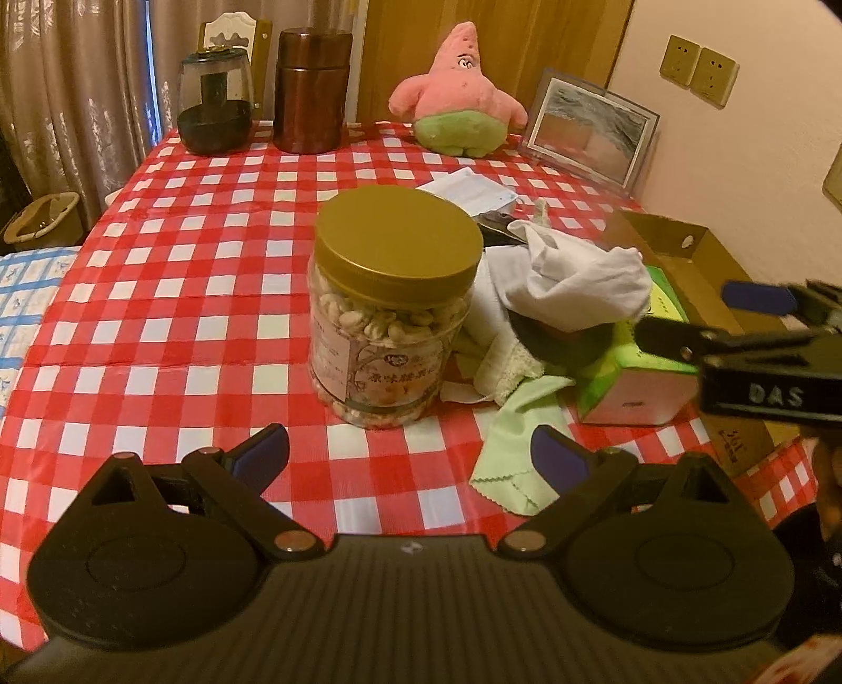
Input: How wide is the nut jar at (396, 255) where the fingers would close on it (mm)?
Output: Maybe 88 mm.
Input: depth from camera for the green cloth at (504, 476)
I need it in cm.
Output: Looks like 25 cm.
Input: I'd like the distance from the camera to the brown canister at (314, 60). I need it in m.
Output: It's roughly 0.44 m from the lens.
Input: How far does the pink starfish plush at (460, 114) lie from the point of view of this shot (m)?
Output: Roughly 0.53 m from the viewpoint.
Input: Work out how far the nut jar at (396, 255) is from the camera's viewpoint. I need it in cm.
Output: It's roughly 19 cm from the lens.
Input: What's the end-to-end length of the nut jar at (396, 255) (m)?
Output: Maybe 0.16 m.
